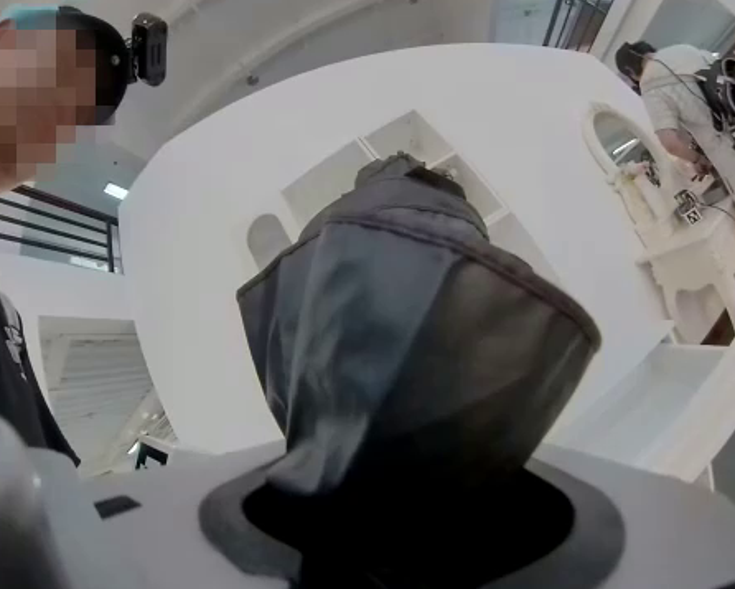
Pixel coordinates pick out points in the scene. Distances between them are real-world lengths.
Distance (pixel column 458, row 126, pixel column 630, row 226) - 106.5 cm
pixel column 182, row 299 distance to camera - 120.1 cm
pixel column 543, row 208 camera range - 95.7 cm
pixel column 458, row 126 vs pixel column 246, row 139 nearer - Pixel column 458, row 126
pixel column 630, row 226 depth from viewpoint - 85.7 cm
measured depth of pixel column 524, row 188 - 98.8 cm
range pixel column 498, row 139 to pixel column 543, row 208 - 43.4 cm
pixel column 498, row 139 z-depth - 105.2 cm
